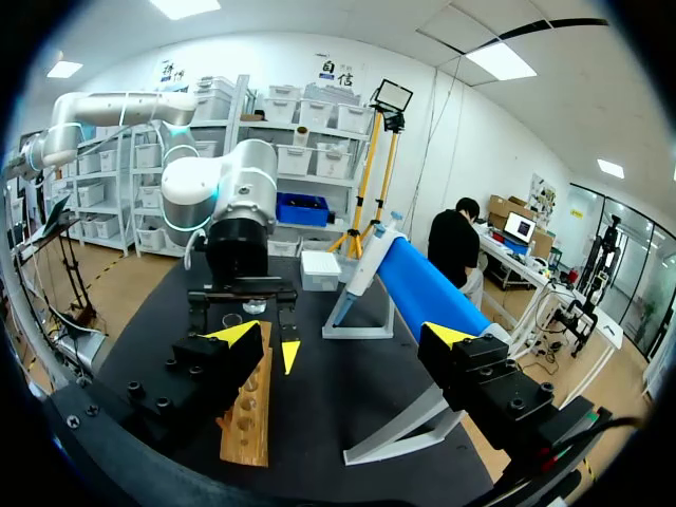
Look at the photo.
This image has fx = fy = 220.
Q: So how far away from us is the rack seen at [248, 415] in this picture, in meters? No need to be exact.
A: The rack seen at [248, 415] sits about 0.19 meters away.
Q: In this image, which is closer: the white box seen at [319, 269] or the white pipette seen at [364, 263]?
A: The white pipette, it seems.
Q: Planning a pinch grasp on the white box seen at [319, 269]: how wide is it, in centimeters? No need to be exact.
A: About 12 centimeters.
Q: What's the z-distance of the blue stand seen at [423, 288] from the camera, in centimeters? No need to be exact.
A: Its depth is about 23 centimeters.
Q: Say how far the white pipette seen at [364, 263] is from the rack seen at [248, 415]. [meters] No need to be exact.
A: They're about 0.27 meters apart.
